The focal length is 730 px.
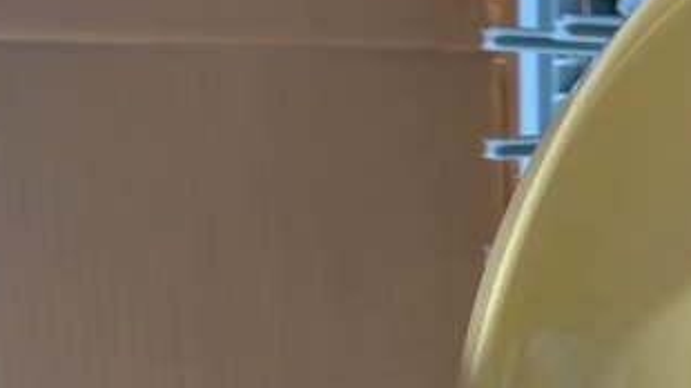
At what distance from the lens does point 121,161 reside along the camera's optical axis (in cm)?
40.0

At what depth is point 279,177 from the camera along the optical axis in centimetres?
43.5

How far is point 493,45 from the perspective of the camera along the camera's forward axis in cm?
34.7

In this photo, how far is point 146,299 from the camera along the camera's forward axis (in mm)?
407

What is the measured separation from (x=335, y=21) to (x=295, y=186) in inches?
4.06

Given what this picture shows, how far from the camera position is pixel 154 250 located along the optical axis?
0.409 metres

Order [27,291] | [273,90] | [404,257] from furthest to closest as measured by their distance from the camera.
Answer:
[404,257] → [273,90] → [27,291]

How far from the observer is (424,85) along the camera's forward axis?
0.470m

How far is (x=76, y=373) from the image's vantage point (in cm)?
39.5

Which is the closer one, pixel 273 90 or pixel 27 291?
pixel 27 291

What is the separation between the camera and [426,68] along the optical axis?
0.469 metres

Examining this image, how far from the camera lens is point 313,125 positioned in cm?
44.2

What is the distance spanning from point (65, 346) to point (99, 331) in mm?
17

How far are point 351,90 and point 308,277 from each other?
0.117 m

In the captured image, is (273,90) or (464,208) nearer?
(273,90)

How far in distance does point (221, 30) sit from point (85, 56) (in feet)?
0.238

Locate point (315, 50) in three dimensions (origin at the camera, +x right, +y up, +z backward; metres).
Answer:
(-0.016, 0.086, -0.440)

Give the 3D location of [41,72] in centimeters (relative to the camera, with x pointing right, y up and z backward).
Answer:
(-15.0, 6.1, -38.4)

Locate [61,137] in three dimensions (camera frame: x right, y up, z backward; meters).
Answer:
(-0.142, 0.029, -0.389)

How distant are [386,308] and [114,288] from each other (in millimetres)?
162

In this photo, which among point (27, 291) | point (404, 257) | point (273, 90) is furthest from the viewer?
point (404, 257)

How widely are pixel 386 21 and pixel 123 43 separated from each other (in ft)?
0.514
